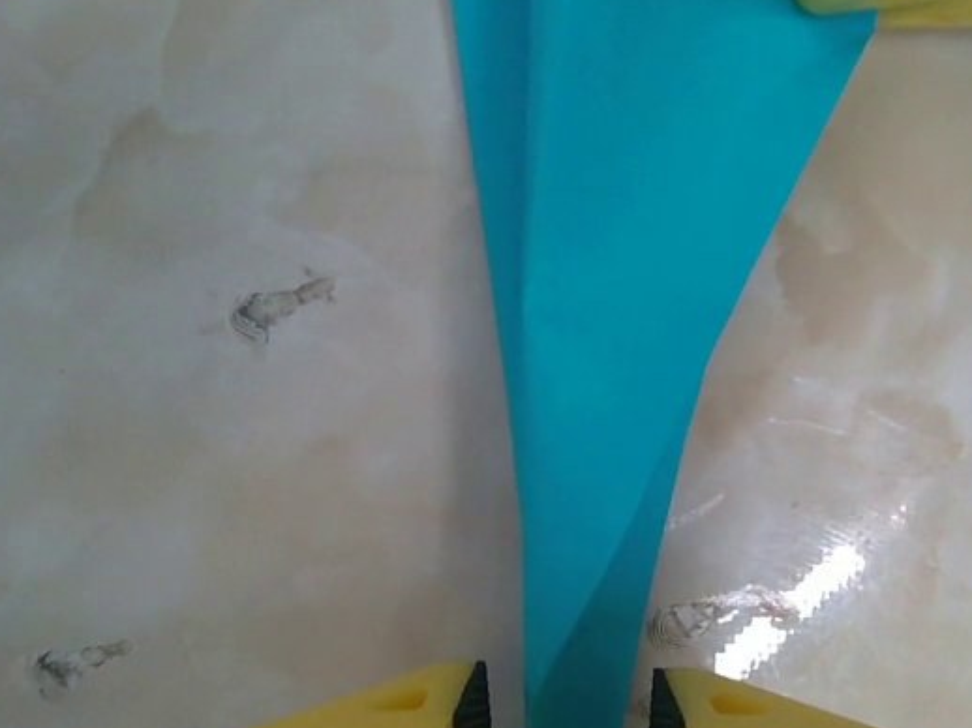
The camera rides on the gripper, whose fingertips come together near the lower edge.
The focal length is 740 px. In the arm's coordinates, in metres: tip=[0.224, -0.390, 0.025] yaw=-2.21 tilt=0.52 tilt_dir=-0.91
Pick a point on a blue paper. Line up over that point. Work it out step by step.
Blue paper: at (650, 111)
Going straight down, the gripper lands at: (563, 684)
Gap right in the image ≈ 0.011 m
Gap up in the image ≈ 0.079 m
Image right, in the arm's axes = (cos(yaw), sin(yaw)) = (cos(-2.21), sin(-2.21)) = (-0.597, -0.803)
Image up, in the arm's axes = (-sin(yaw), cos(yaw)) = (0.803, -0.597)
Move = gap right * image right + gap up * image up = 0.011 * (-0.597, -0.803) + 0.079 * (0.803, -0.597) = (0.057, -0.056) m
New position = tip + move = (0.224, -0.390) + (0.057, -0.056) = (0.281, -0.446) m
Length of the move = sqrt(0.057^2 + (-0.056)^2) = 0.080 m
Lined up to begin with (within 0.02 m)? 0.080 >= 0.02, so no
